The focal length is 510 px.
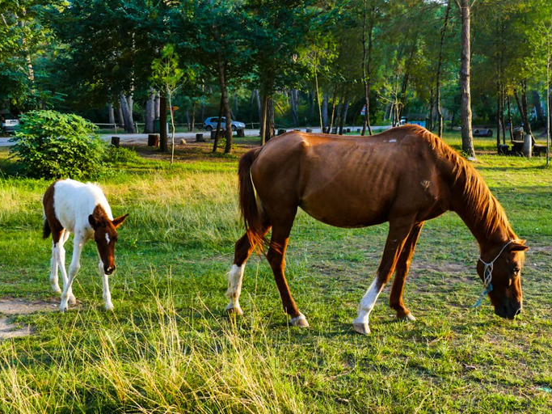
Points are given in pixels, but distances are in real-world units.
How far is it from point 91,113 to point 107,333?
46.7 meters

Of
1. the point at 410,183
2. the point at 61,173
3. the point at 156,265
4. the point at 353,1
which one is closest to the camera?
the point at 410,183

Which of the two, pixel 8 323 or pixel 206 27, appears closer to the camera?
pixel 8 323

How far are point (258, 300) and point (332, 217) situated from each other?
149 cm

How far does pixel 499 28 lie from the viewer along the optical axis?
2870 centimetres

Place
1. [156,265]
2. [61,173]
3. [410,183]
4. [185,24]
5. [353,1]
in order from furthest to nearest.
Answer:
1. [353,1]
2. [185,24]
3. [61,173]
4. [156,265]
5. [410,183]

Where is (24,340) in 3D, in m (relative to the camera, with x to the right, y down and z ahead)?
(-2.34, 1.25, 4.76)

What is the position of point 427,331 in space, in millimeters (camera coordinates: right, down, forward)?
(1481, 1210, 4897)

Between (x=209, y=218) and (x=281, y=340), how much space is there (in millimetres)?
5654

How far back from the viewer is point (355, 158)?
504 cm

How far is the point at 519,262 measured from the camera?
15.8 feet

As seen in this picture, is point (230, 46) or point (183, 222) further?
point (230, 46)

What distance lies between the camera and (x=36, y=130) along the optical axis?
14.9 meters

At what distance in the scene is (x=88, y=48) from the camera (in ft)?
75.0

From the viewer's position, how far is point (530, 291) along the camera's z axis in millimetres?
6107

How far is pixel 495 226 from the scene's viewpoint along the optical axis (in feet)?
16.2

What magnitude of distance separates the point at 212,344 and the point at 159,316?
979 millimetres

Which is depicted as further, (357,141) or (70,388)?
(357,141)

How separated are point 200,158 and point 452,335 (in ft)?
63.6

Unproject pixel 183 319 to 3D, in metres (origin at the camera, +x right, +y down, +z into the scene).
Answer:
(-0.94, 1.15, 5.15)

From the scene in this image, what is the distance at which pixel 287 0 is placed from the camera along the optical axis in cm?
2343

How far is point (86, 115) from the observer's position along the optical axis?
154 ft

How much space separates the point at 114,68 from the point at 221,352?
2232 centimetres
